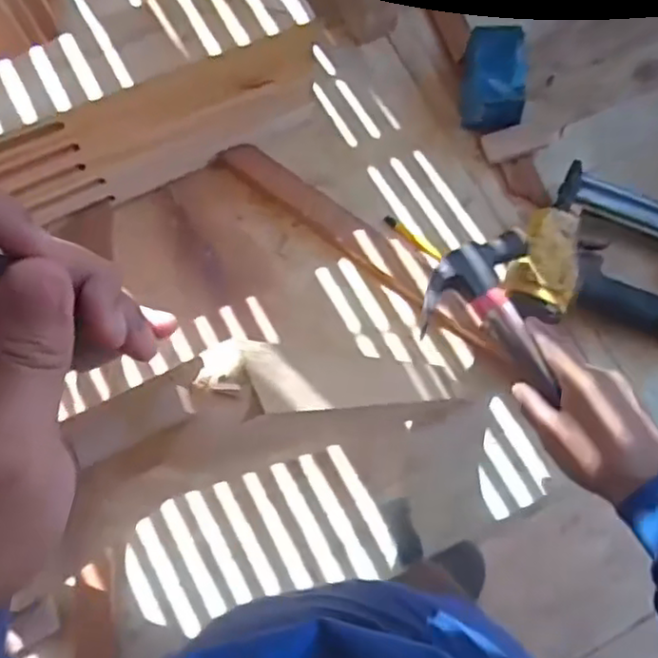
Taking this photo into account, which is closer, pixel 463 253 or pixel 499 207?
pixel 463 253

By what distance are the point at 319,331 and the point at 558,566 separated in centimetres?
99.6

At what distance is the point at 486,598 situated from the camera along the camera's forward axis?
57.39 inches

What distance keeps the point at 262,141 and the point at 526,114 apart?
28.0 cm

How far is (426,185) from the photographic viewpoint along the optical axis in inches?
27.38

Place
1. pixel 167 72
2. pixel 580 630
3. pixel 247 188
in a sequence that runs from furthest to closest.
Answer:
pixel 580 630, pixel 247 188, pixel 167 72

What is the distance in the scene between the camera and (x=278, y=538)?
23.98 inches

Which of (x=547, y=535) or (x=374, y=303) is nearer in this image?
(x=374, y=303)

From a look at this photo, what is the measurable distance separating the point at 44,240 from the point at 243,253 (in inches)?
19.49

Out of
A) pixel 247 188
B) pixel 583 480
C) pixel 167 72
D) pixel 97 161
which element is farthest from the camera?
pixel 247 188

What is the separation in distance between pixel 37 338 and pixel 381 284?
0.489 m

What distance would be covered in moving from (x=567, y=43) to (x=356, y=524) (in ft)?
1.822

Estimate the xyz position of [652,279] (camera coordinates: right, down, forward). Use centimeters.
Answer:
(31.6, -4.9, 64.8)

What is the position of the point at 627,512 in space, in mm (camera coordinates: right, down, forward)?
(201, 124, 448)

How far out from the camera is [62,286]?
199 millimetres

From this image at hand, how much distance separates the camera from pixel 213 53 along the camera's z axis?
55.6cm

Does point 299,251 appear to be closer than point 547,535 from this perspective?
Yes

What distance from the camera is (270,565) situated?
1.980 feet

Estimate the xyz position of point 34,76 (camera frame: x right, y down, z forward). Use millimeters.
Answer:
(-242, -208, 547)

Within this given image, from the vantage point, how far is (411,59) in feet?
2.383

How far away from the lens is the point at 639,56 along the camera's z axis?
2.372 ft

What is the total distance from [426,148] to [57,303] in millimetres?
566

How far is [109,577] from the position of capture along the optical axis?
23.28 inches
